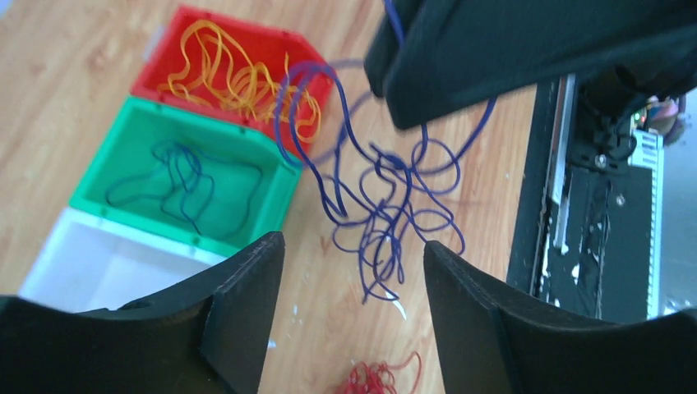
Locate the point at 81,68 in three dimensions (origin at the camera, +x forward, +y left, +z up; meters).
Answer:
(0.444, 0.346, 0.168)

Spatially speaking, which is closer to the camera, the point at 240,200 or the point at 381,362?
the point at 381,362

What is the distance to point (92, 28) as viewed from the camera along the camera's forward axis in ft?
1.514

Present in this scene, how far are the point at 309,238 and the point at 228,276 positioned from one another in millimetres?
299

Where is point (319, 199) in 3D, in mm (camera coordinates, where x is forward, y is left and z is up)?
(408, 41, 1)

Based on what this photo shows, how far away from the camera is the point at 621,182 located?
1.391 feet

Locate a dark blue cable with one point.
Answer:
(177, 181)

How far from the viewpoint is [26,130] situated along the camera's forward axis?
418 mm

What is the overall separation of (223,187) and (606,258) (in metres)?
0.443

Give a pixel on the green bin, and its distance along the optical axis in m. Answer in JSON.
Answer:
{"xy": [270, 197], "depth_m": 0.359}

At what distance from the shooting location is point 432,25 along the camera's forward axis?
6.7 cm

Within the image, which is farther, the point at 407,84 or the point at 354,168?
the point at 354,168

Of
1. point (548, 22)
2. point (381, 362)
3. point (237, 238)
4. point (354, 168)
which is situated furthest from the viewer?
point (354, 168)

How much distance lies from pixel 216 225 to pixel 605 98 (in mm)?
476

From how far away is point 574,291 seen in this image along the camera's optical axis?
0.389m

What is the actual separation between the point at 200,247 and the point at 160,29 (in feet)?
1.096

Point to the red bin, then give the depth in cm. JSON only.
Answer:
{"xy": [238, 28], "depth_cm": 38.0}

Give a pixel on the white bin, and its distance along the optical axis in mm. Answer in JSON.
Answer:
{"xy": [106, 262], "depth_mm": 372}

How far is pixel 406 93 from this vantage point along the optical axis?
0.075 metres

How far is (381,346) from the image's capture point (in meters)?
0.366

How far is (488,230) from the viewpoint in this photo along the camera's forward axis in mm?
405
